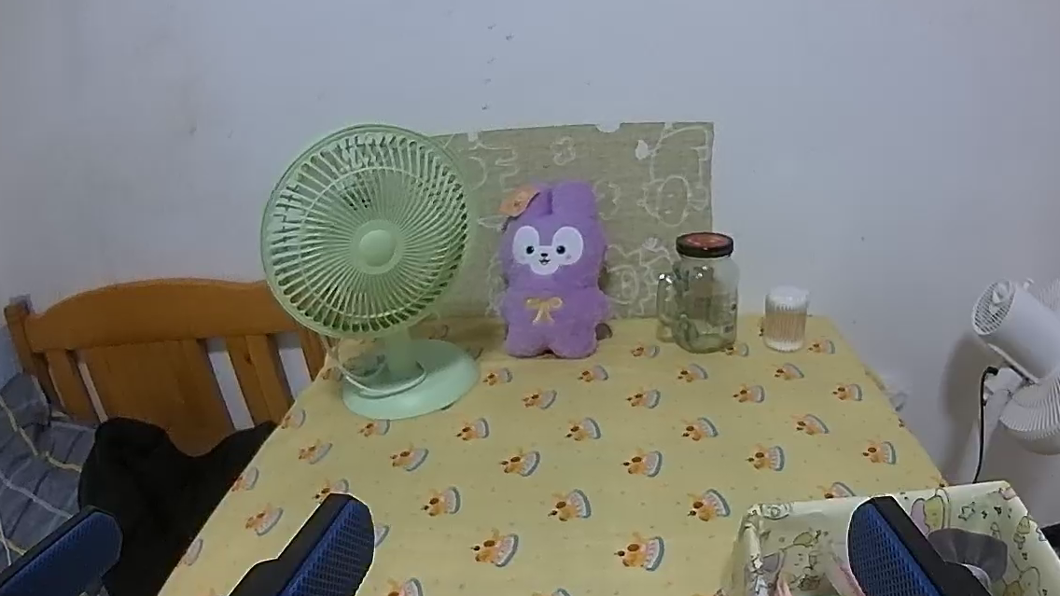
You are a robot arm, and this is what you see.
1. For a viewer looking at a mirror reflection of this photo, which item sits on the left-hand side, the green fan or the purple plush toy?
The purple plush toy
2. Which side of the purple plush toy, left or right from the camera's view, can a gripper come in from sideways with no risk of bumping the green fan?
Right
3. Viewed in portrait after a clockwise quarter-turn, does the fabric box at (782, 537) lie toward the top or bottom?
Bottom
